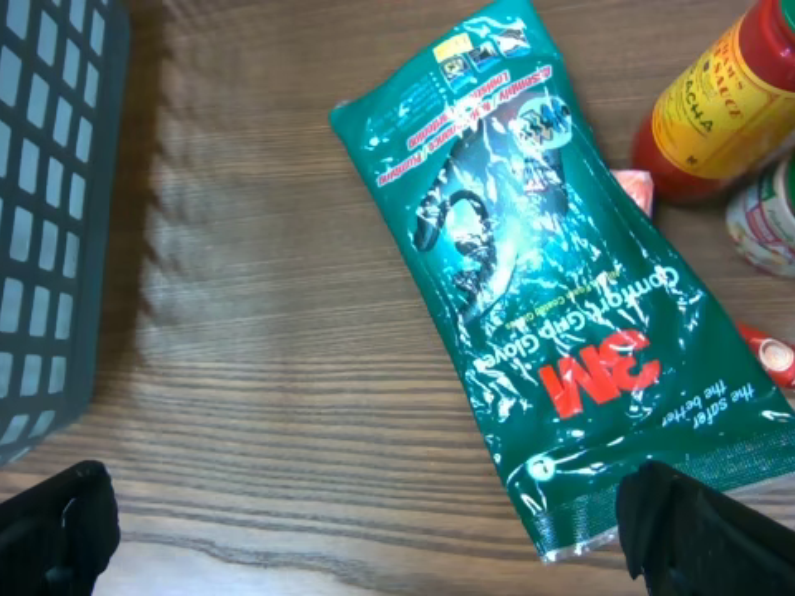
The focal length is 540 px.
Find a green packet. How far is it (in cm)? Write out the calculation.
Location: (615, 381)
Edges: (455, 367), (658, 235)
Apparent size = √((658 - 455)² + (367 - 235)²) = 242 px
True size ≈ 12.6 cm
Depth = focal length × true size / apparent size = 540 × 12.6 / 242 = 28.1 cm
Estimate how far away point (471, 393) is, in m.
0.305
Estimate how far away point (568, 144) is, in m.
0.288
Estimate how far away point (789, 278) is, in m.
0.308
